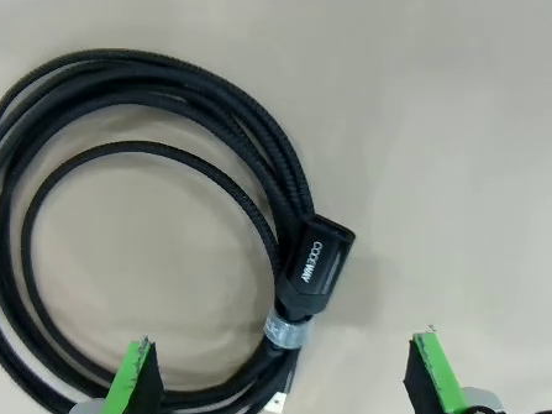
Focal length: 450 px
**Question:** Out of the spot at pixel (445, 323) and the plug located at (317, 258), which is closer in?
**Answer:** The plug located at (317, 258).

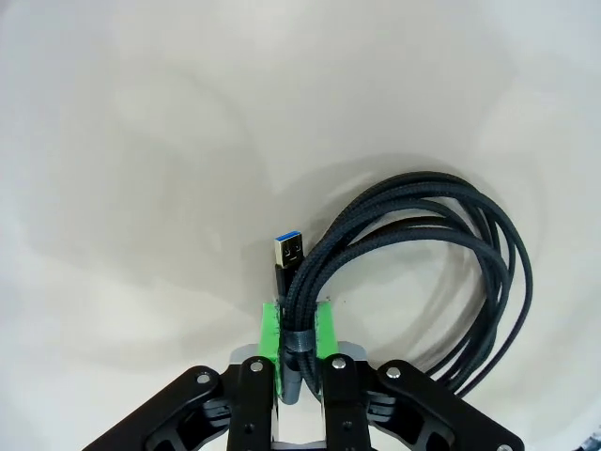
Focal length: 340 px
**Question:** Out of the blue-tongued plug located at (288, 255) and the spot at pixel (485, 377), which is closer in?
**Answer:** The blue-tongued plug located at (288, 255).

